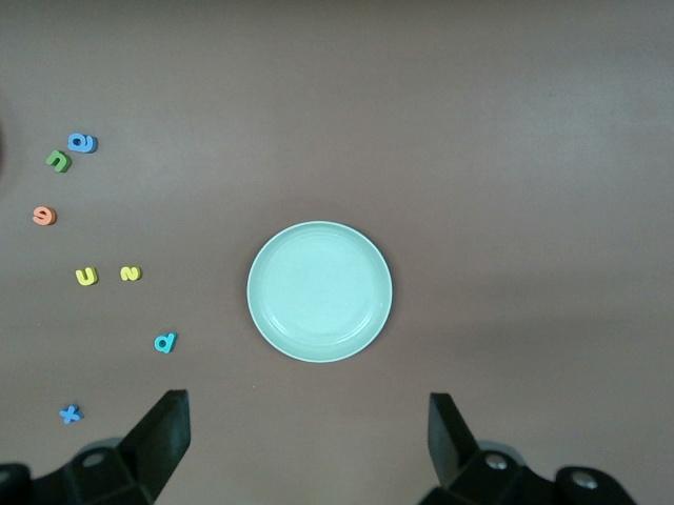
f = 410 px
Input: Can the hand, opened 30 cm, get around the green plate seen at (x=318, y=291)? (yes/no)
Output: Yes.
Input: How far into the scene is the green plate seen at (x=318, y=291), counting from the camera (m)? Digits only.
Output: 0.576
